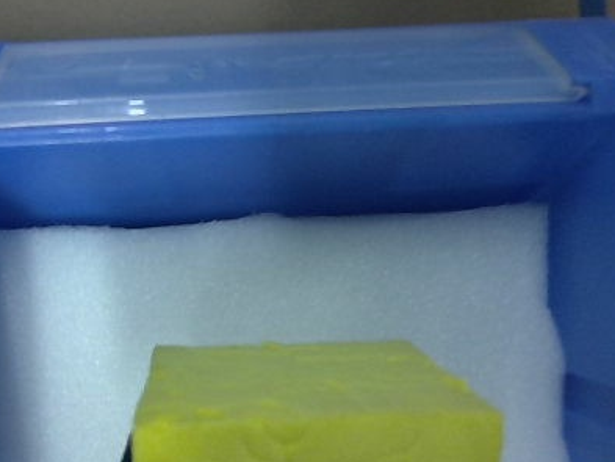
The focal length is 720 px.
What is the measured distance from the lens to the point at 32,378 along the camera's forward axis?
233mm

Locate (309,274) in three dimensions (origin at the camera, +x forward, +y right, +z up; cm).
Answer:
(24.7, 0.0, -1.5)

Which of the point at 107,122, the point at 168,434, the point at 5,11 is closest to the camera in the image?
the point at 168,434

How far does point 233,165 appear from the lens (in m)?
0.22

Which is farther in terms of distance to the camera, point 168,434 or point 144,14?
point 144,14

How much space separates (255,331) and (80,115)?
0.302 ft

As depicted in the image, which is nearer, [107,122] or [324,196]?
[107,122]

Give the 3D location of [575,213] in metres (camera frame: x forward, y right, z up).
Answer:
(0.248, 0.088, 0.006)

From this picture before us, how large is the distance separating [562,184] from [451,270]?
1.85 inches

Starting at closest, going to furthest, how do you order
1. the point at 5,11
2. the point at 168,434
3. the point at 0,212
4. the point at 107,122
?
the point at 168,434, the point at 107,122, the point at 0,212, the point at 5,11

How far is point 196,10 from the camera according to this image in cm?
27.1

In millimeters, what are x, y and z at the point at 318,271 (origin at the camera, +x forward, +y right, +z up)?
(248, 4, -14)

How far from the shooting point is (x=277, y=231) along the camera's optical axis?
0.814 ft

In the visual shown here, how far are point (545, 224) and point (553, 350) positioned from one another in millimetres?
43

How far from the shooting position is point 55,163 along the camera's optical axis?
21.0 centimetres

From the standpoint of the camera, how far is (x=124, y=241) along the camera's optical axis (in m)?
0.24

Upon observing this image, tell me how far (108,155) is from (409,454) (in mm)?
129

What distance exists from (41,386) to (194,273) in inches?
2.45

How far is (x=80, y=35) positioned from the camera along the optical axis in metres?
0.27

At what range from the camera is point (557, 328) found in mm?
259

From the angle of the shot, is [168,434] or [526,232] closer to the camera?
[168,434]

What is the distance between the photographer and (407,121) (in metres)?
0.22

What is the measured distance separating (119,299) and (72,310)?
1.6 centimetres
